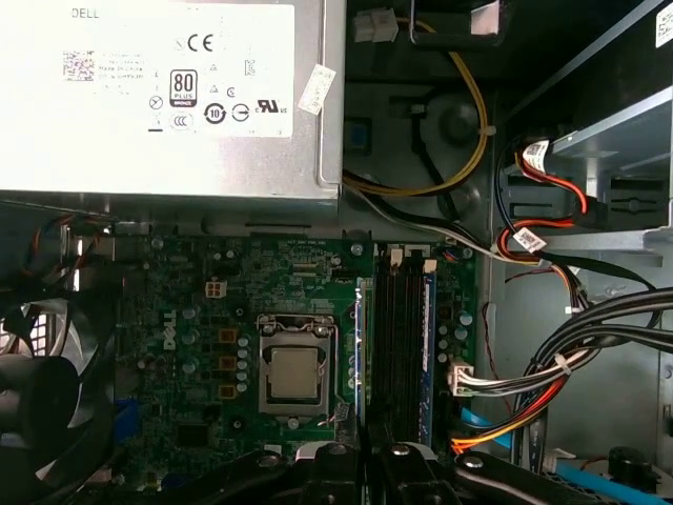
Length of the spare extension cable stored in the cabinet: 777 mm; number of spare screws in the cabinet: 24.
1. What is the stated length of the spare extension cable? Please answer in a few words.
777 mm
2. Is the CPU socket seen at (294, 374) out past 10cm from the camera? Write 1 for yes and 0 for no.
1
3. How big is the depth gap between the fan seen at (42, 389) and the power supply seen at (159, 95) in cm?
3.8
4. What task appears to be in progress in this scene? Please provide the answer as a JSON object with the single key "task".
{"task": "working on the internal components of a desktop computer"}
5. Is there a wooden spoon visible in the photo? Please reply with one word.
No
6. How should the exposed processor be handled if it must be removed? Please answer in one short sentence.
Release its retention lever first, then lift it gently by the edges.
